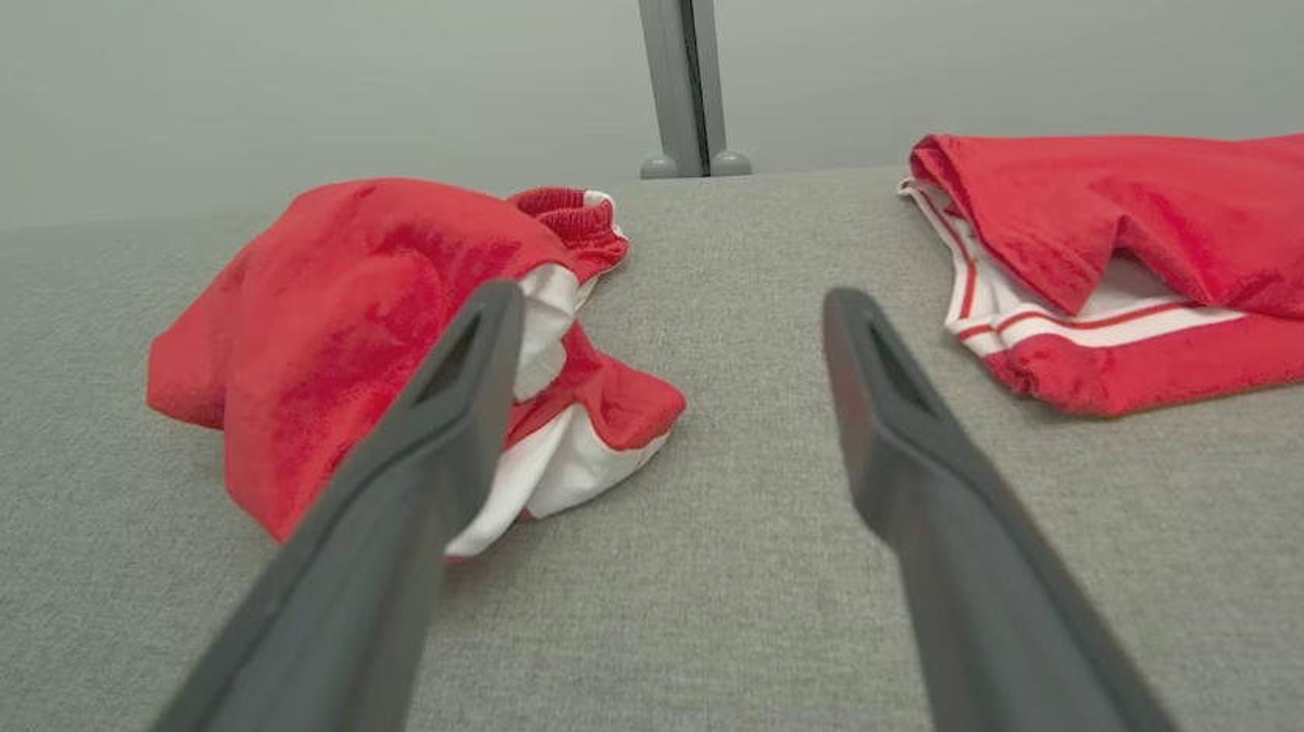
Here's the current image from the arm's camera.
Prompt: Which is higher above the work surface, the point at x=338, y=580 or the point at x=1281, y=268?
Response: The point at x=338, y=580.

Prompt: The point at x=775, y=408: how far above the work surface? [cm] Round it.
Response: 0 cm.

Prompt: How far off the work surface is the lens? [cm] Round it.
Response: 20 cm.

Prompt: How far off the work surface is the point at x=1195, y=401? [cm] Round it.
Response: 0 cm.

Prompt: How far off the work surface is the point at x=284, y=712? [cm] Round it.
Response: 15 cm.

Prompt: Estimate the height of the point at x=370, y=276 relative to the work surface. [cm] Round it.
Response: 8 cm.

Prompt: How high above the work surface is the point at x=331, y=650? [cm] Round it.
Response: 15 cm.

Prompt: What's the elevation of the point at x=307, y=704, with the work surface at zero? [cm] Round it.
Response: 15 cm.

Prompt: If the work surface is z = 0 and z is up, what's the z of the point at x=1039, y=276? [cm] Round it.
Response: 3 cm.

